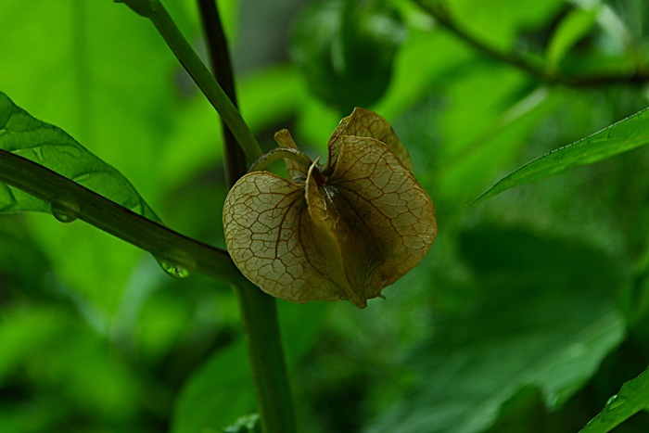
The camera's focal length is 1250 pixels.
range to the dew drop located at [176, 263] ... 7 in.
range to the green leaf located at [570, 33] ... 12 in.
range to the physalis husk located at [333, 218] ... 7 in.
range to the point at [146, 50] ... 12 in.
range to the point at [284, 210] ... 7 in.
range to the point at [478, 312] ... 11 in.
